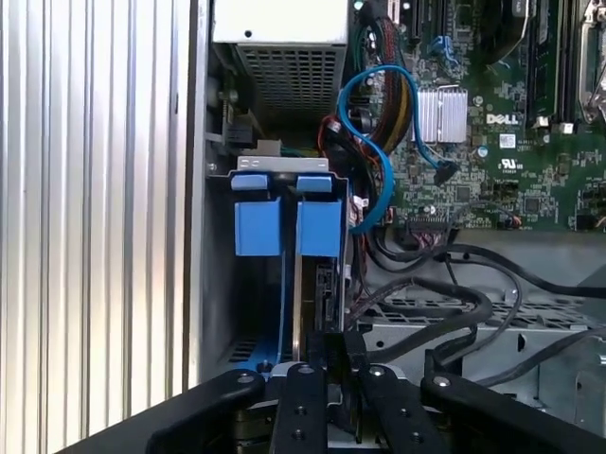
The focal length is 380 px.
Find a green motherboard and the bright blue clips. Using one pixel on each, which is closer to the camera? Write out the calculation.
Green motherboard: at (530, 161), depth ≈ 30.7 cm
Bright blue clips: at (257, 225), depth ≈ 18.1 cm
Compare the depths: 18.1 < 30.7
Answer: bright blue clips
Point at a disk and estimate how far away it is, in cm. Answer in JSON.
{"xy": [318, 283], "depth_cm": 18.6}
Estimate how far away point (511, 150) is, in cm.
30.7
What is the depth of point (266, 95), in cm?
23.6
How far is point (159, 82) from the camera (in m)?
0.337
